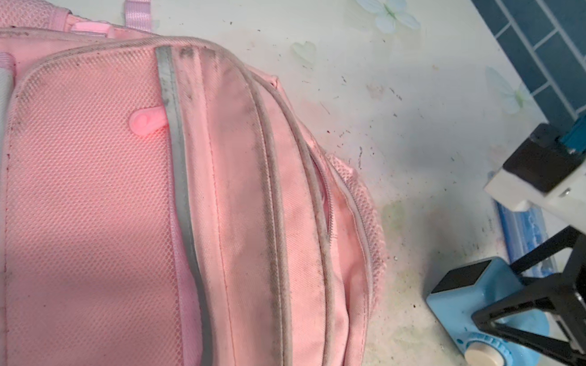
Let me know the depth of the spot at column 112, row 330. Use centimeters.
13.3 centimeters from the camera.

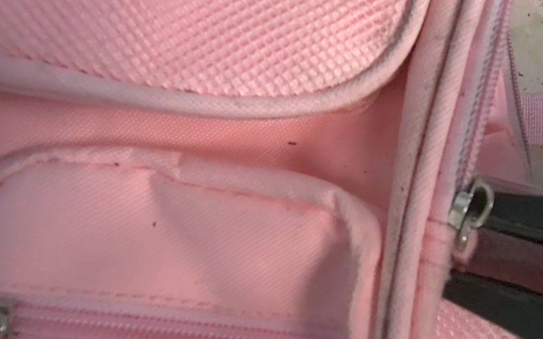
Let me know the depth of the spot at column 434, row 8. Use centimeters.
8.5 centimeters from the camera.

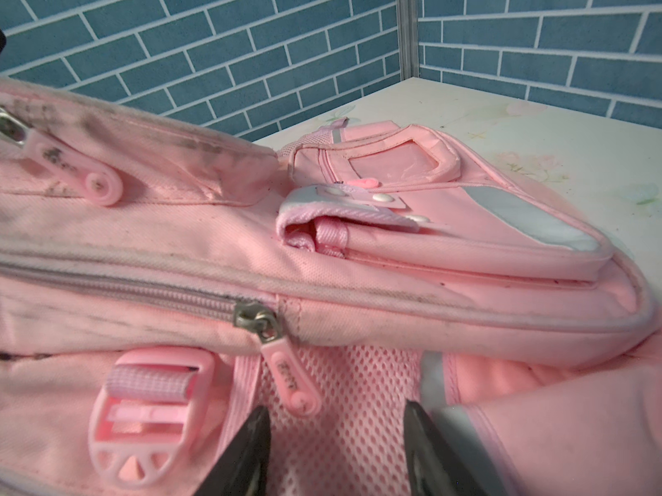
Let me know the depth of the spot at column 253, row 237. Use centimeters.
11.7 centimeters from the camera.

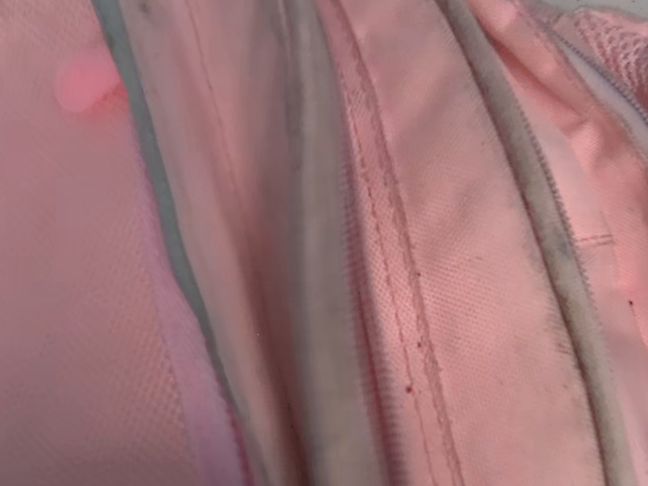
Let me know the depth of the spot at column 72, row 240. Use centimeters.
15.5 centimeters from the camera.

